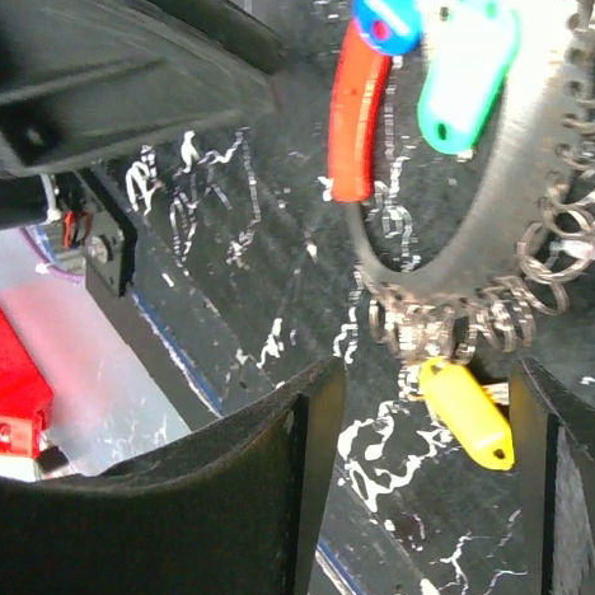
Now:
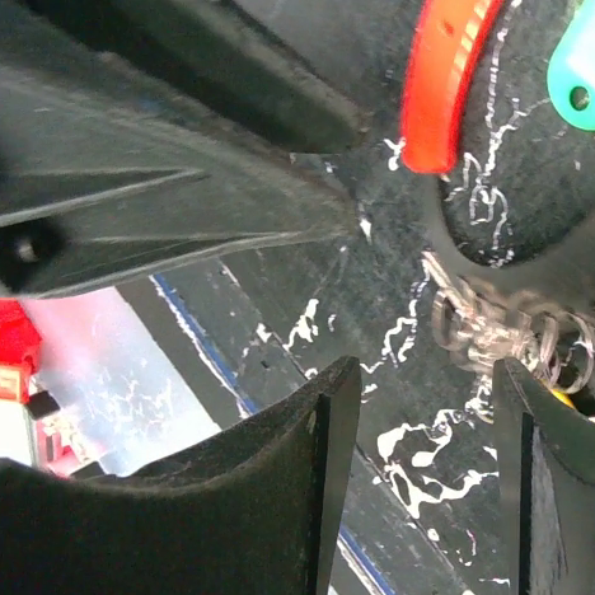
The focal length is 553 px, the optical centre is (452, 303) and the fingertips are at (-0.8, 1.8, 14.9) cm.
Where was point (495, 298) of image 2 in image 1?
[410, 297]
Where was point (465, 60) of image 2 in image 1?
[367, 112]
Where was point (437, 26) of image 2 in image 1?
[345, 89]
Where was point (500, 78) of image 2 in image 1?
[395, 121]
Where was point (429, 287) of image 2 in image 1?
[363, 295]
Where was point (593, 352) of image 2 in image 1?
[482, 332]
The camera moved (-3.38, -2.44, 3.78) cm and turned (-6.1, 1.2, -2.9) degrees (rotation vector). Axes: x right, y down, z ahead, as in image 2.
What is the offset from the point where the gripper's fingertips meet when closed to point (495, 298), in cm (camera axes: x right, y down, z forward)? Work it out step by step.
Match in image 1: (410, 297)
Lens distortion: small
Without the rotation = (410, 297) rotated by (6.1, -1.2, 2.9) degrees = (400, 235)
Shift in x = 400 - 495 = -95 px
Pixels from centre = 400 - 452 = -52 px
Depth = (focal length * move right - pixels from centre * move ahead) / shift = (553 * (-3.38) - (-52) * 3.78) / (-95) = (-1869.14 - (-196.56)) / (-95) = -1672.58 / (-95) = 17.6 cm
Right of the camera = (x - centre x) * depth / focal length = (495 - 452) * 17.6 / 553 = 1.4 cm
Down from the camera = (y - centre y) * depth / focal length = (298 - 303) * 17.6 / 553 = -0.2 cm
Offset = (right, down, depth) - fingertips = (1.4, -0.2, 17.6) - (-0.8, 1.8, 14.9) = (2.2, -2.0, 2.7) cm
Would closing now pinch that exact spot? no
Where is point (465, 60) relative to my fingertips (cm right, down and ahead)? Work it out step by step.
Match in image 1: (367, 112)
Lens distortion: small
Without the rotation = (367, 112) rotated by (6.1, -1.2, 2.9) degrees = (363, 38)
Shift in x = 363 - 465 = -102 px
Pixels from centre = 363 - 452 = -89 px
Depth = (focal length * move right - pixels from centre * move ahead) / shift = (553 * (-3.38) - (-89) * 3.78) / (-102) = (-1869.14 - (-336.42)) / (-102) = -1532.72 / (-102) = 15.0 cm
Right of the camera = (x - centre x) * depth / focal length = (465 - 452) * 15.0 / 553 = 0.4 cm
Down from the camera = (y - centre y) * depth / focal length = (60 - 303) * 15.0 / 553 = -6.6 cm
Offset = (right, down, depth) - fingertips = (0.4, -6.6, 15.0) - (-0.8, 1.8, 14.9) = (1.2, -8.4, 0.1) cm
Would closing now pinch that exact spot? no
